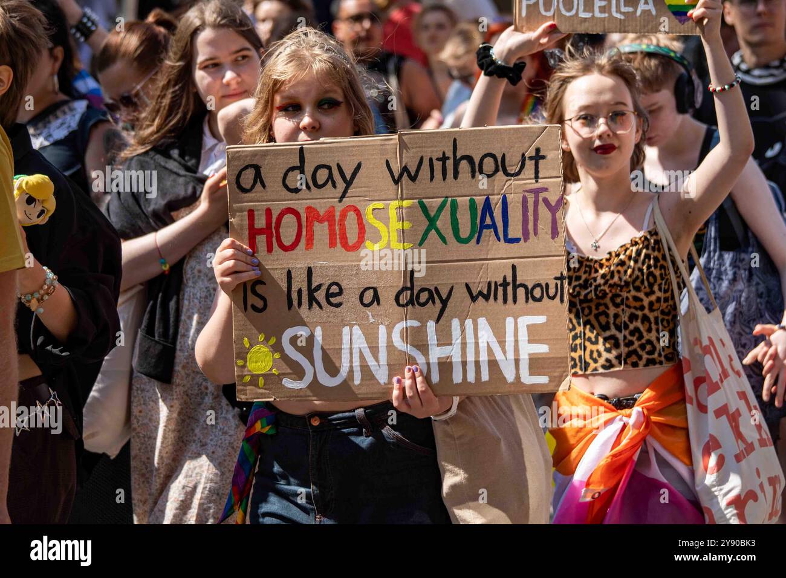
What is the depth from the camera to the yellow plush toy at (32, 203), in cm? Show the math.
Opposite edges: (34, 174), (34, 225)
Real size across the view ≈ 13.2 cm
Size in the image = 225 − 174 = 51 px
Focal length ≈ 1060 px
Distance = focal length × real size / size in the image = 1060 × 13.2 / 51 = 274.4 cm
